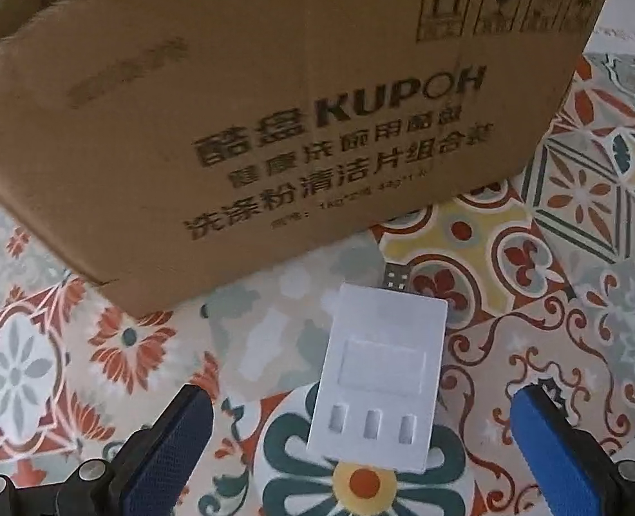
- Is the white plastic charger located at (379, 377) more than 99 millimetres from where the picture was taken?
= Yes
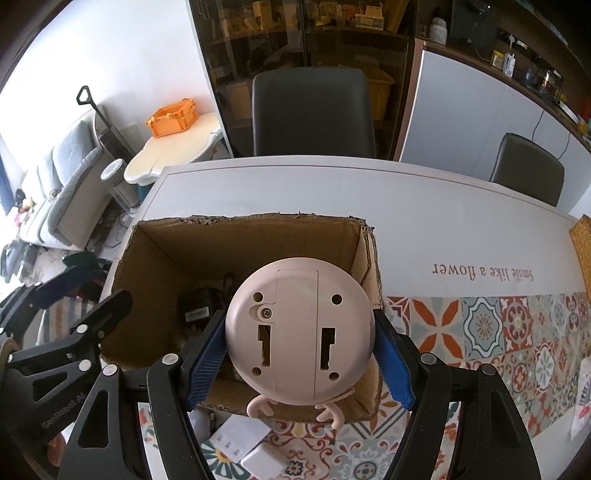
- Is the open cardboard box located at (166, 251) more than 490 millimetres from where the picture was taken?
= No
